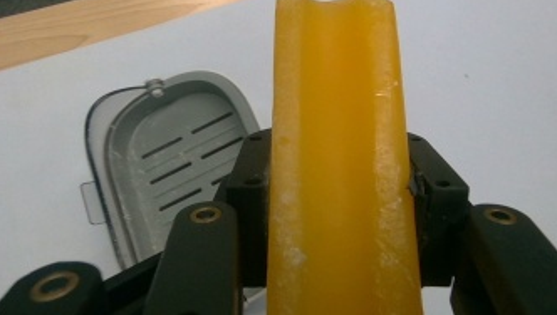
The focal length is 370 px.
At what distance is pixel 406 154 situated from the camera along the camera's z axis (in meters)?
0.083

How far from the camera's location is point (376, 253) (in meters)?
0.074

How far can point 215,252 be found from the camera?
0.218ft

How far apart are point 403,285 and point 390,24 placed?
6.4 cm

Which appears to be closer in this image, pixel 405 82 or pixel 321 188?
pixel 321 188

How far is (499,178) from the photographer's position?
0.242 metres

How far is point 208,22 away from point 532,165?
259mm

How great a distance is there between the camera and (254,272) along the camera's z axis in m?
0.083

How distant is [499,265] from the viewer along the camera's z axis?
59mm

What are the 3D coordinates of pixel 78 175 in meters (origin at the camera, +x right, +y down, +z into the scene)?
(-0.120, 0.011, 0.229)

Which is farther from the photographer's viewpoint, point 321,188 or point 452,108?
point 452,108

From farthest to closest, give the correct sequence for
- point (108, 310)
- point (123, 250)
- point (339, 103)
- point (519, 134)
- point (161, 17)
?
point (161, 17) → point (519, 134) → point (123, 250) → point (339, 103) → point (108, 310)

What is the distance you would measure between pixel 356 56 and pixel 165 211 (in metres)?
0.141

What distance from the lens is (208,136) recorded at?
201 mm

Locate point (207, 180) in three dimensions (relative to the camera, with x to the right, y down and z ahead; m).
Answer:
(-0.037, 0.012, 0.195)

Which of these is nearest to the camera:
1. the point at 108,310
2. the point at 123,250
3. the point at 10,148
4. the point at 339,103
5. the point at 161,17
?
the point at 108,310

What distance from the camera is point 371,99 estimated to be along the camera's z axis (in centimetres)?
8.6

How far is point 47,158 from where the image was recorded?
0.232 meters

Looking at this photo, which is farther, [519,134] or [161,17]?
[161,17]

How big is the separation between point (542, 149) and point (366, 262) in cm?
25.3

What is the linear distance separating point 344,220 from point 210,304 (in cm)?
3.4

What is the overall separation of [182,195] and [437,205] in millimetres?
147

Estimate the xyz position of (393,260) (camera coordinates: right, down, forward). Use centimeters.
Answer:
(2.4, 2.1, 7.3)
